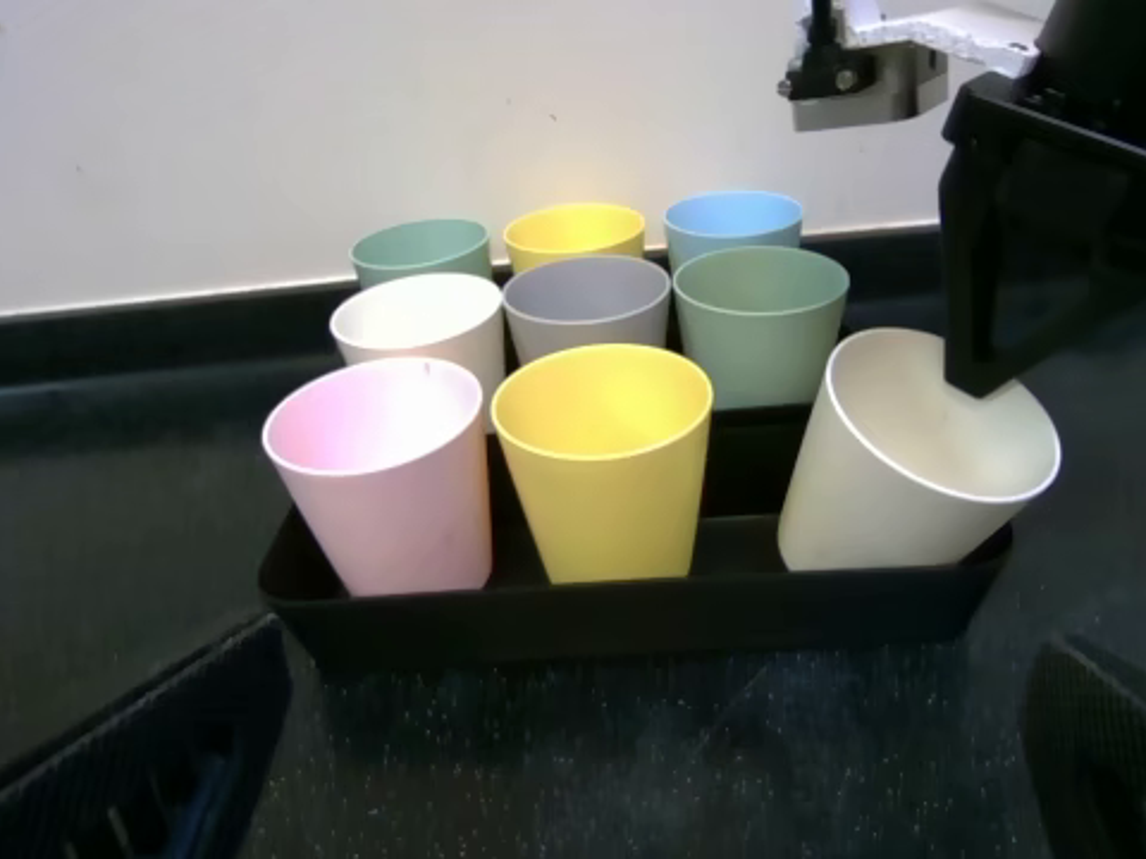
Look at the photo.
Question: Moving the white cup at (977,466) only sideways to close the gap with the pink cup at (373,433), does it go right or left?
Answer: left

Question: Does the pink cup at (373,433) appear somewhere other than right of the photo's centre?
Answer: yes

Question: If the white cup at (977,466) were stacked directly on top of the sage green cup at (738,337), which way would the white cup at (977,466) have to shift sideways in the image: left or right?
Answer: left

